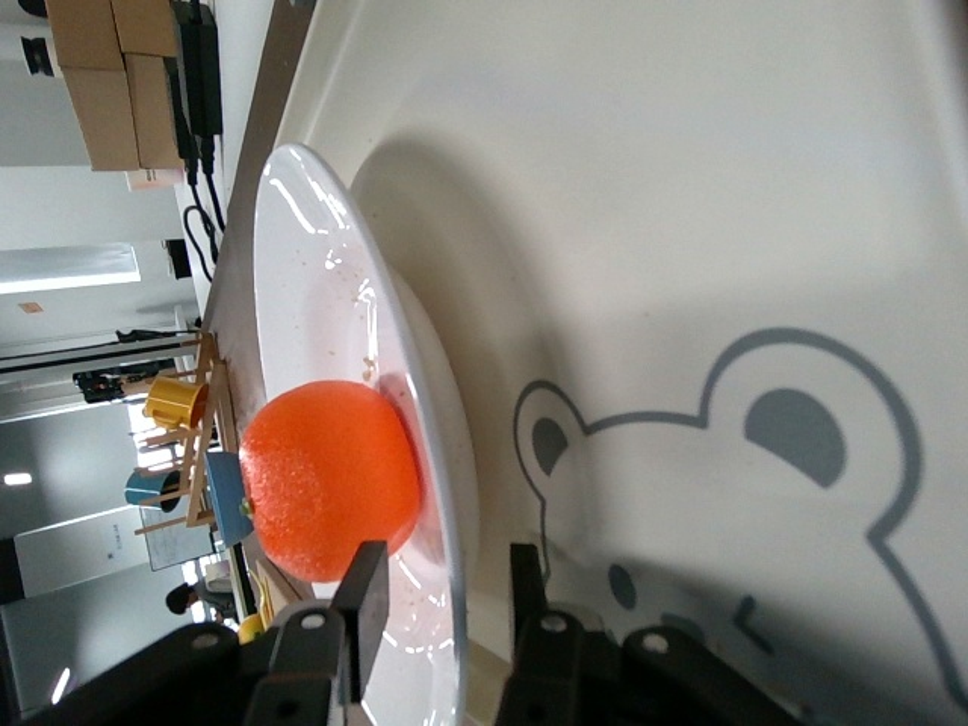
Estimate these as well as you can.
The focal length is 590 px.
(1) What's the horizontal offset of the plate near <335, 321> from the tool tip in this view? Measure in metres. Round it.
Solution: left: 0.06
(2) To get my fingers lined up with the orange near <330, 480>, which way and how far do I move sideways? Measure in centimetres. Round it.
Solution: left: 4
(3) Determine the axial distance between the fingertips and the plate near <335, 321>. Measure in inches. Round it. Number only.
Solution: 4
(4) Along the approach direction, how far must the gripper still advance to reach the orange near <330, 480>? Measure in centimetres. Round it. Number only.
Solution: 4
